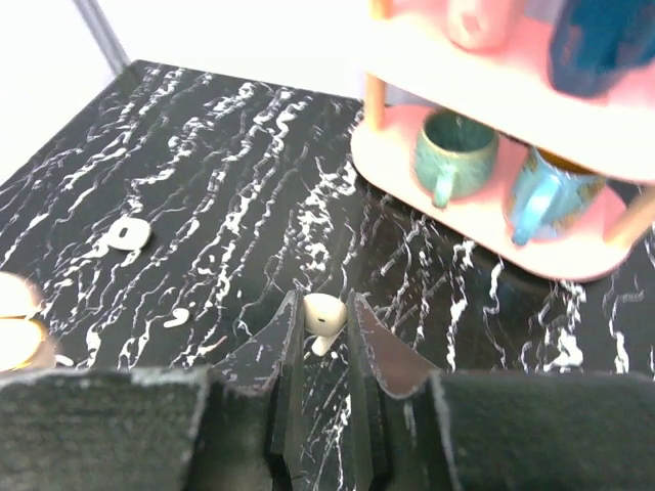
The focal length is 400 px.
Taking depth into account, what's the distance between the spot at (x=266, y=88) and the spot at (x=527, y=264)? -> approximately 540 millimeters
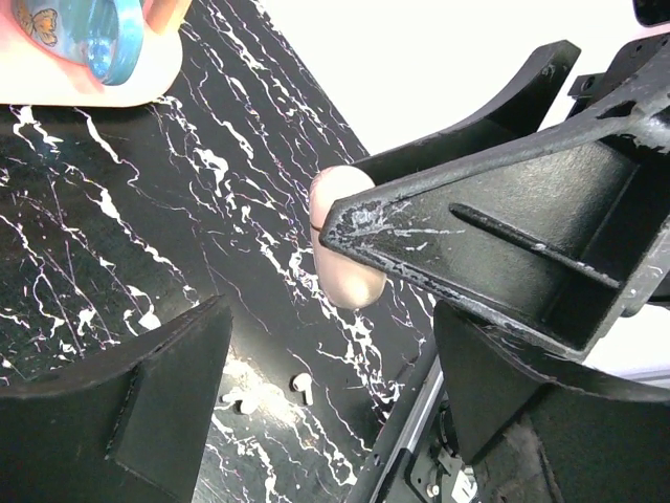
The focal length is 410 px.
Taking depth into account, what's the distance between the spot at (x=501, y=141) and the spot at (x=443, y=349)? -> approximately 91 millimeters
